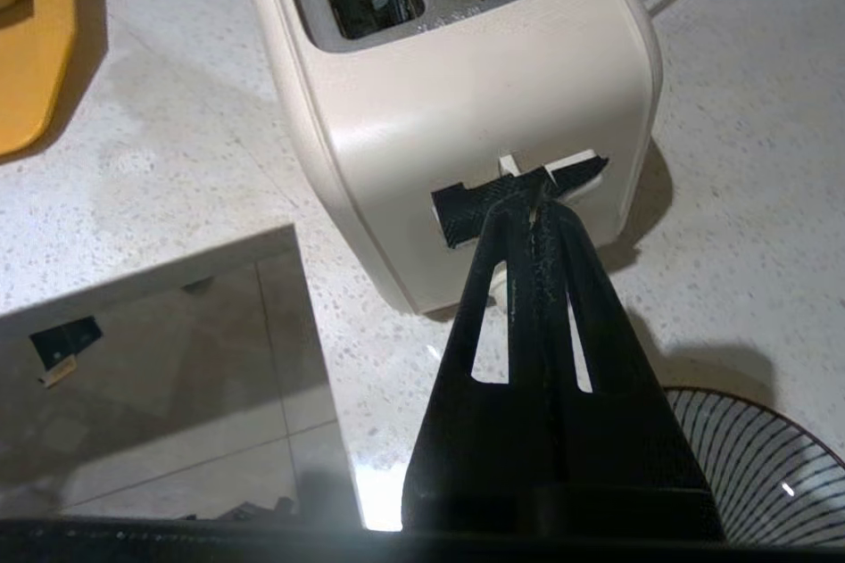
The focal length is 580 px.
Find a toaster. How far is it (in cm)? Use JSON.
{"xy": [450, 88], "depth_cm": 18.3}
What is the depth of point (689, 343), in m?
0.312
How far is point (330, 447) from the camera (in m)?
1.199
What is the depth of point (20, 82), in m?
0.390
